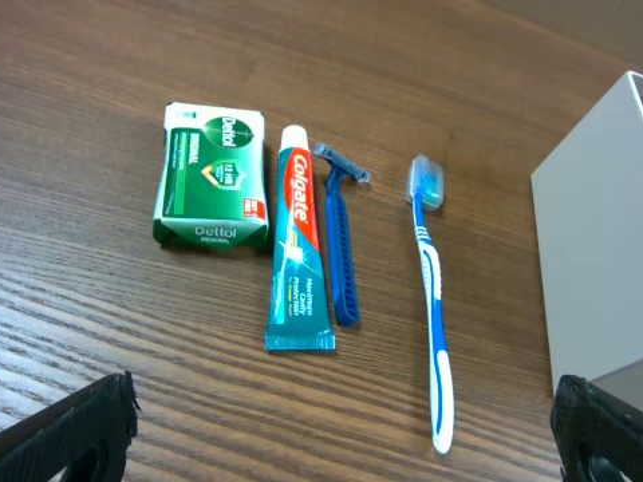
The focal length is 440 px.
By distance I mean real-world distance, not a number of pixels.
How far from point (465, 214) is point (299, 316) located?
0.494ft

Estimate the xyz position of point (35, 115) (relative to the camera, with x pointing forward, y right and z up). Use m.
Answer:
(0.260, -0.165, 0.073)

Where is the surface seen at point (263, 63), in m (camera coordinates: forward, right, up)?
(0.342, -0.045, 0.139)

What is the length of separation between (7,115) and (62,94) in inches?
1.30

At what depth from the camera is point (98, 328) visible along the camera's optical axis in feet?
0.655

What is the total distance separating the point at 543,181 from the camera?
0.315 metres

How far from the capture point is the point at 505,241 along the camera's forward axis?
0.967 feet

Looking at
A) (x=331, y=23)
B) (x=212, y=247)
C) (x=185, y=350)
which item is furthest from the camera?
(x=331, y=23)

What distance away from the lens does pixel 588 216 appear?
0.817 feet

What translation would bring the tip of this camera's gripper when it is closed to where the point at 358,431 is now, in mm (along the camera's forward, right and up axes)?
(105, 12, -54)

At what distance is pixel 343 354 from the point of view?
220 millimetres

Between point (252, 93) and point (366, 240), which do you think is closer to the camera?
point (366, 240)

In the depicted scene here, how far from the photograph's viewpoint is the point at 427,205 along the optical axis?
0.947 ft

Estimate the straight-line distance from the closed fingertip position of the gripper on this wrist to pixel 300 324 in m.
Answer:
0.120

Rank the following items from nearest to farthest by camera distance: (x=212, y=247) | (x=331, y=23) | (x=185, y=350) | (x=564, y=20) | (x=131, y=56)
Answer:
(x=185, y=350) < (x=212, y=247) < (x=131, y=56) < (x=331, y=23) < (x=564, y=20)

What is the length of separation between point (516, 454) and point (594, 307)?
8.7cm

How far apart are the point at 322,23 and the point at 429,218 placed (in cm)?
22.7

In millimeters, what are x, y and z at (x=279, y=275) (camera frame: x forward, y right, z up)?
(224, -21, -17)

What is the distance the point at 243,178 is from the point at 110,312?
0.298ft

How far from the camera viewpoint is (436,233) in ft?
0.929

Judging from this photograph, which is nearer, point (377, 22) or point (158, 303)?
point (158, 303)

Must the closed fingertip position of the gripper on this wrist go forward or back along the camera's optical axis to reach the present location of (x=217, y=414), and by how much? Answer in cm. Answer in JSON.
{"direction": "forward", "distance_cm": 9.6}

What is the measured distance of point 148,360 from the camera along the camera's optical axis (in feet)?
0.646

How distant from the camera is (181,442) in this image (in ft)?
0.596

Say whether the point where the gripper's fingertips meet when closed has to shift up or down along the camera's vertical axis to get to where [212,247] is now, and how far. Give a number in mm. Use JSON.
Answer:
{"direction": "up", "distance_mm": 31}

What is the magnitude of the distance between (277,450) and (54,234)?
0.491 ft

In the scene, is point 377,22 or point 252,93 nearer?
point 252,93
